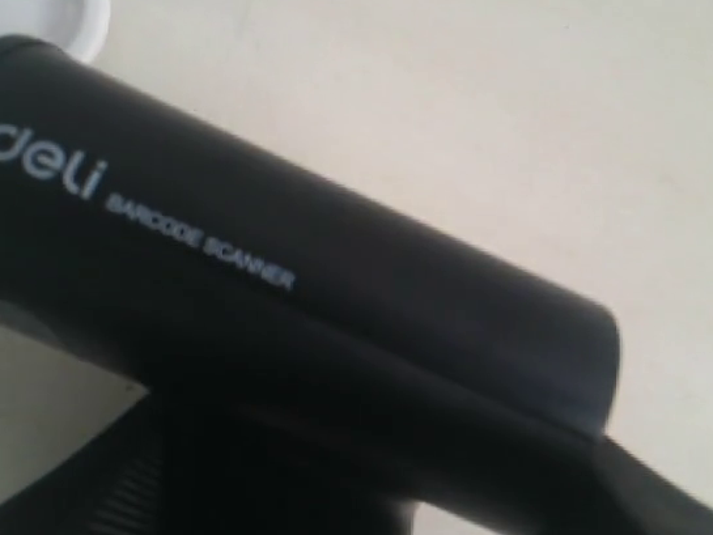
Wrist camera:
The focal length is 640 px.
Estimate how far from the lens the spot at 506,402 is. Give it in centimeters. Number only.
9.2
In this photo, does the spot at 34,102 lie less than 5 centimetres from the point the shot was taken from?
No.
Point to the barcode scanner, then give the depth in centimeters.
287,291, 8.9 centimetres
